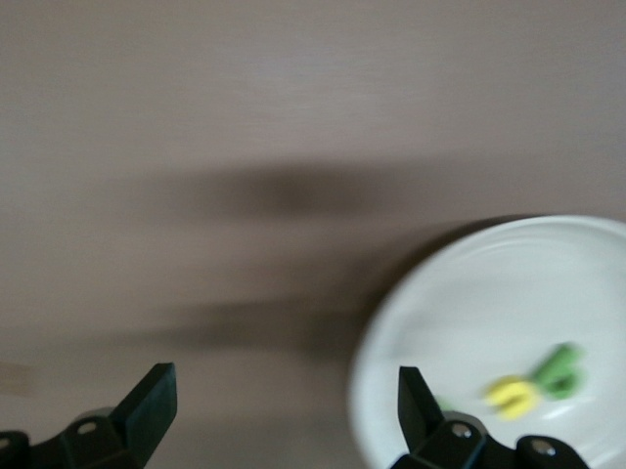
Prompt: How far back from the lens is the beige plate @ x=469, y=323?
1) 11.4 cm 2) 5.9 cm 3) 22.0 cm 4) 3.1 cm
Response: 3)

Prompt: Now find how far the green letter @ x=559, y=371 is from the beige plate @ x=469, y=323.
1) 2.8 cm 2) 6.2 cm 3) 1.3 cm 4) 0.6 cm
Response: 2)

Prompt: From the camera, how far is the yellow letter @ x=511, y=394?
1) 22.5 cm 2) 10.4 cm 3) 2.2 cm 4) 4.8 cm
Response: 1)

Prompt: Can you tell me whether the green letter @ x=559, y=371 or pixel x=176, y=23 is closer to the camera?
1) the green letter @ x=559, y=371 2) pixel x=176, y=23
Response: 2)

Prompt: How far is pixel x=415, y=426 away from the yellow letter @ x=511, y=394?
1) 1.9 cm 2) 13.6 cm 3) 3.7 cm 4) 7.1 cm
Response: 2)

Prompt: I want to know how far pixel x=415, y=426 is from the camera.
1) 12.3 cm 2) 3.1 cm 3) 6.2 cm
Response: 1)

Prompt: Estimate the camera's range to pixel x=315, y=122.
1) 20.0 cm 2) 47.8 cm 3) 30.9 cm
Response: 1)

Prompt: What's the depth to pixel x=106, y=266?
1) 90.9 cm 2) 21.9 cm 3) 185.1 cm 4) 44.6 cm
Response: 2)

